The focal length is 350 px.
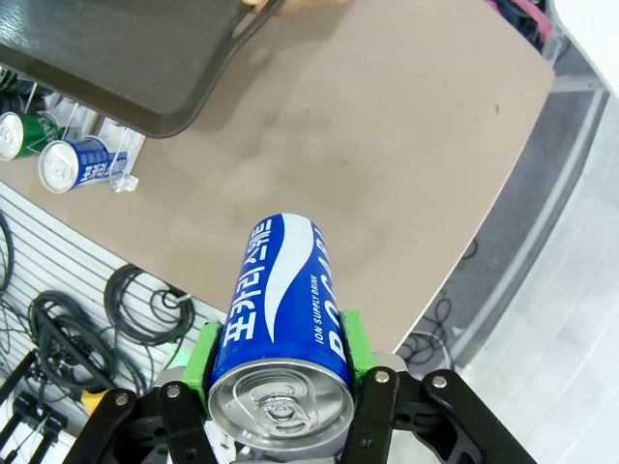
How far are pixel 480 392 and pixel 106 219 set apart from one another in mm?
1655

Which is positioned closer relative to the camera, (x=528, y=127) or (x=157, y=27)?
(x=157, y=27)

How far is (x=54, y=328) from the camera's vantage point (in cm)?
56.9

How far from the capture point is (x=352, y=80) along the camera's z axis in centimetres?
41.8

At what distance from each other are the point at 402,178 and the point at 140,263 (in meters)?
0.380

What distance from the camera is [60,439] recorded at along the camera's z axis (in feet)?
2.044

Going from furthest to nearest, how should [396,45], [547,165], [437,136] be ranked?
[547,165]
[437,136]
[396,45]

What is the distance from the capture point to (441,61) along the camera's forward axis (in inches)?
16.51

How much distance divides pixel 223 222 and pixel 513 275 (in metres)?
1.561

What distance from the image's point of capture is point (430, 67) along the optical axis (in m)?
0.421

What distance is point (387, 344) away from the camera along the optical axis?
532 millimetres

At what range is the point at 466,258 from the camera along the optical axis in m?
1.491

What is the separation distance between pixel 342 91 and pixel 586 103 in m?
1.802

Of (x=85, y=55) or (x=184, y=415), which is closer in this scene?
(x=184, y=415)

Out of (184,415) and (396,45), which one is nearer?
(184,415)

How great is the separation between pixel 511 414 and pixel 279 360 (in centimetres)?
155.5

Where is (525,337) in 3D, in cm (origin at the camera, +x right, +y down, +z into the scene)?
(97.2, 44.3, 134.1)

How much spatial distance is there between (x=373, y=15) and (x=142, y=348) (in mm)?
718

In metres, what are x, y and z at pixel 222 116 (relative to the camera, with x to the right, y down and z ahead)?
(-0.109, -0.154, 0.414)

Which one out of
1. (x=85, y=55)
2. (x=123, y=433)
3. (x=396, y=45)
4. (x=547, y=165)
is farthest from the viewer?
(x=547, y=165)

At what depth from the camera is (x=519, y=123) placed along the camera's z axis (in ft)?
1.486

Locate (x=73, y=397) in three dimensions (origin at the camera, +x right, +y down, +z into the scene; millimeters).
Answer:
(-559, 375, 641)

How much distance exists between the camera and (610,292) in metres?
0.998
